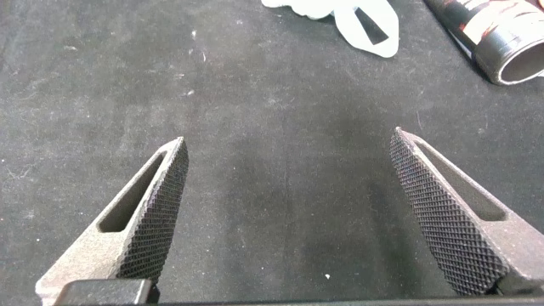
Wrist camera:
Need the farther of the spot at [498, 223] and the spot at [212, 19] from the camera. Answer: The spot at [212, 19]
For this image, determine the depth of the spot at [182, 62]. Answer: 229mm
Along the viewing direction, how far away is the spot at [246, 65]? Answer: 228mm
